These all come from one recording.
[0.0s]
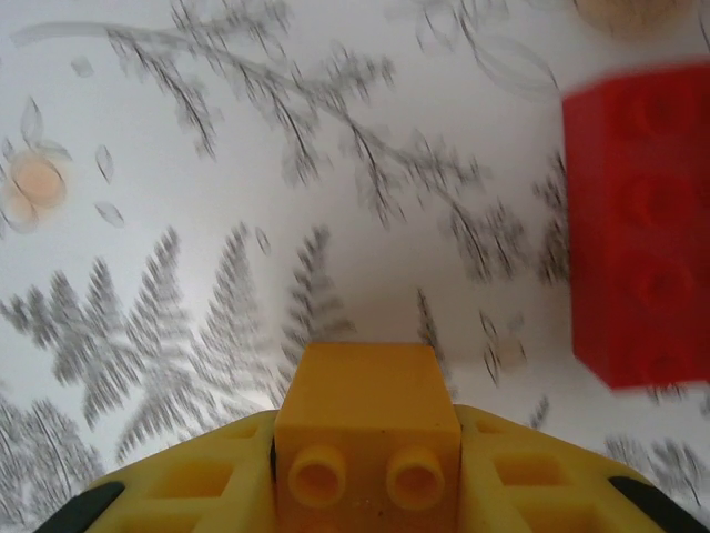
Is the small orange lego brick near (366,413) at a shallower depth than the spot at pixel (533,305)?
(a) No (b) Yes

b

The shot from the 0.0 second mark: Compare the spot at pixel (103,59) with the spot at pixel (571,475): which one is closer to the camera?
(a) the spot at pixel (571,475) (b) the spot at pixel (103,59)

a

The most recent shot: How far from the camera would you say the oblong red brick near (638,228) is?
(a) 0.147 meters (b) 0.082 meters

b

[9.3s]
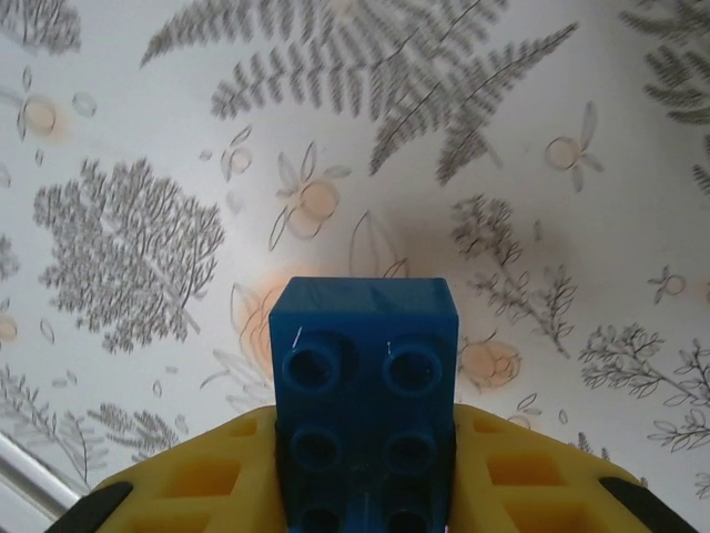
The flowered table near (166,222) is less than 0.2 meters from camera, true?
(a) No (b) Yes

b

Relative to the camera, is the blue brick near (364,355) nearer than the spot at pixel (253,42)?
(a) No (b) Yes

b

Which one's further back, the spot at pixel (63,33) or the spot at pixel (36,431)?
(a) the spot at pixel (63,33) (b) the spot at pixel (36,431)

b

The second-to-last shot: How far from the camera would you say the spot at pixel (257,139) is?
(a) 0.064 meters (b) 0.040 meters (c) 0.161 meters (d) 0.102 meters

d

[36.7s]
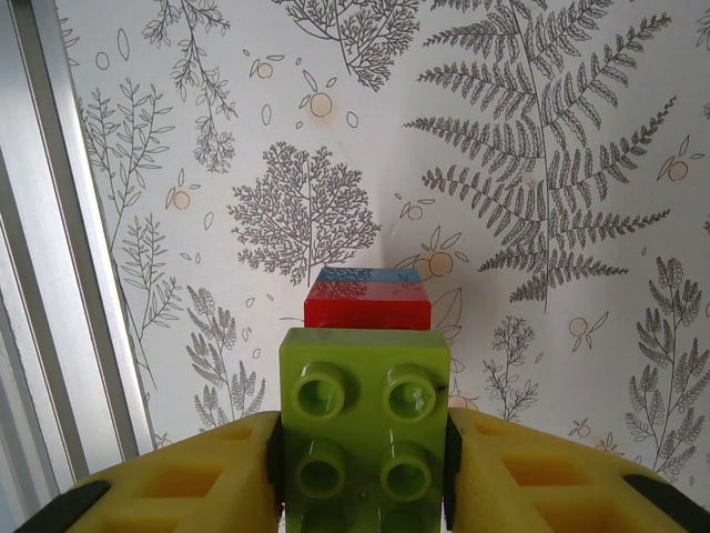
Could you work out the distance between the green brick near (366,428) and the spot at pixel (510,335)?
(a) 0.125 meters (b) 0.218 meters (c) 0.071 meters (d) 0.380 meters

a

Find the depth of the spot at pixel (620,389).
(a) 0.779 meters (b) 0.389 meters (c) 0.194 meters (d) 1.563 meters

c

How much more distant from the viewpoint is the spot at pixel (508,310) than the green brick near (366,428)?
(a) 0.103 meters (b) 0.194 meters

a

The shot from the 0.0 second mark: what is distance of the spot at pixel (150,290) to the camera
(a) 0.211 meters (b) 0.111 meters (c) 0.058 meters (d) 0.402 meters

b

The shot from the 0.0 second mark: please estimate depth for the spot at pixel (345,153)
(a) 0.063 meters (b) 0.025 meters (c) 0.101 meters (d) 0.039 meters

c

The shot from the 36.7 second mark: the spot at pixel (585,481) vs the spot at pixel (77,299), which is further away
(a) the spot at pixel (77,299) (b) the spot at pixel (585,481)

a

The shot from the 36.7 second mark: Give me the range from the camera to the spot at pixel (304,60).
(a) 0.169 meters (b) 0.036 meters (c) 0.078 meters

a

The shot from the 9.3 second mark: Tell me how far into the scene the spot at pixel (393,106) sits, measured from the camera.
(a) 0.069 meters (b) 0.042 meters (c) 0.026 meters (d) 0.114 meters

d

